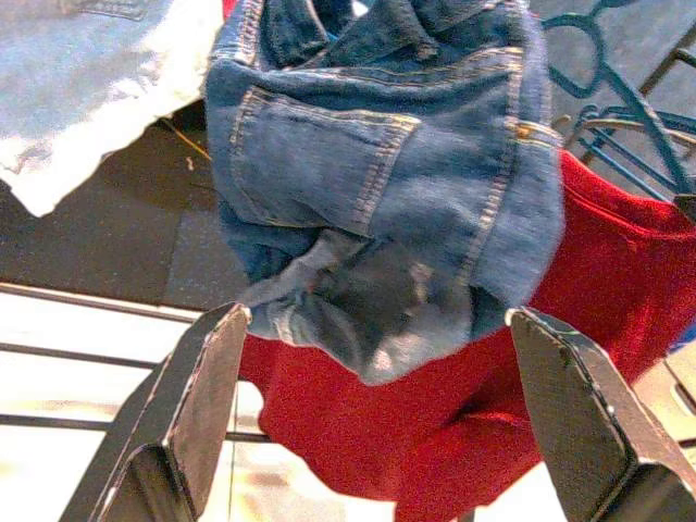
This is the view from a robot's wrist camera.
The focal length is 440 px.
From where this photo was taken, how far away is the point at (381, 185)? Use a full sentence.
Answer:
The depth at the point at (381, 185) is 24 cm.
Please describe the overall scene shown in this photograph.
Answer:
Two dark gripper jaws extend from the lower corners towards a crumpled blue denim garment. A red fabric item lies beneath it, and a pale blue cloth is visible at the upper left. The surroundings include white slats, a dark floor-like surface and some blue-green bars at the upper right.
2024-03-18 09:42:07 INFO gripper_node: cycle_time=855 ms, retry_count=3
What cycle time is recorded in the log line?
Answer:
The recorded cycle time is 855 ms.
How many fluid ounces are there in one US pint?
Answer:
16 fluid ounces
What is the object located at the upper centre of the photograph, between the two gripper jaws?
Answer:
It is a blue denim garment with a visible pocket and pale stitching.
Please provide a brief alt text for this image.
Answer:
Robotic gripper approaching folded clothing
